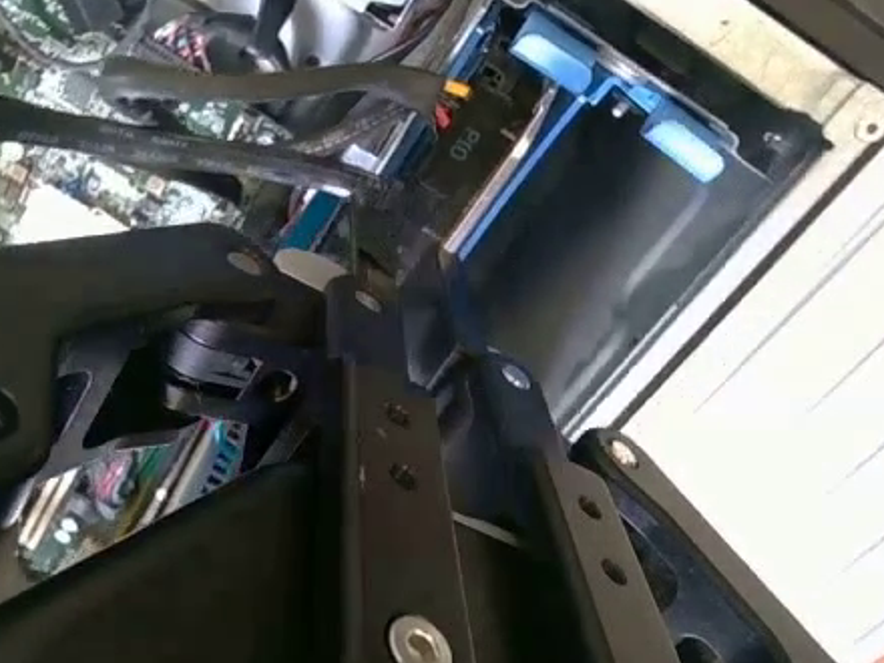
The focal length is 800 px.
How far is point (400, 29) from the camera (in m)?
0.211
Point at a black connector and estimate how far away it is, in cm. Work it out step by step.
Location: (93, 9)
Opposite edges: (67, 15), (122, 2)
Size in pixels = sqrt((122 - 67)**2 + (15 - 2)**2) = 57 px
True size ~ 1.9 cm
Distance from the camera = focal length * true size / size in pixels = 800 * 1.9 / 57 = 26.7 cm
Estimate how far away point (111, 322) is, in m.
0.086
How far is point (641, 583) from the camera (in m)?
0.082
